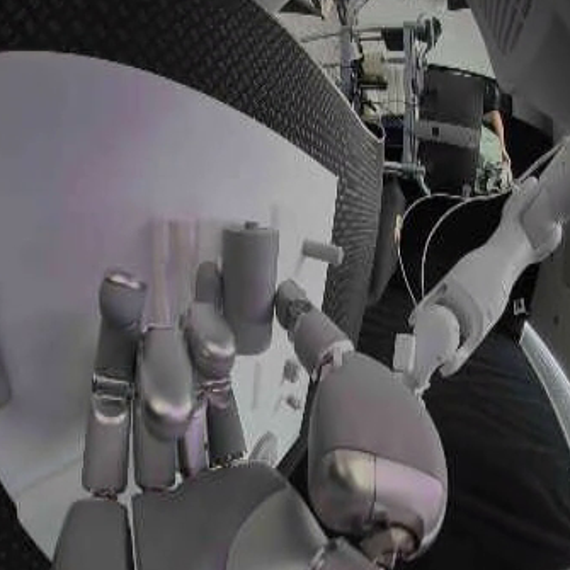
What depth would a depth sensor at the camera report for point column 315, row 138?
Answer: Approximately 0.258 m.
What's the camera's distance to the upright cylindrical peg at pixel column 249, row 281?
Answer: Approximately 0.127 m.
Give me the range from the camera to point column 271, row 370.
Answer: Approximately 0.251 m.
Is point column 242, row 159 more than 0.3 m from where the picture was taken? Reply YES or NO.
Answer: NO.
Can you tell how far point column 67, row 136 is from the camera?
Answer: Approximately 0.063 m.
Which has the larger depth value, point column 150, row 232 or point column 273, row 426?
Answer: Point column 273, row 426.
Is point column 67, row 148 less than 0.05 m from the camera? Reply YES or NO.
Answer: NO.
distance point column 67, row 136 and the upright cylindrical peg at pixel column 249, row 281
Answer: Approximately 0.110 m.
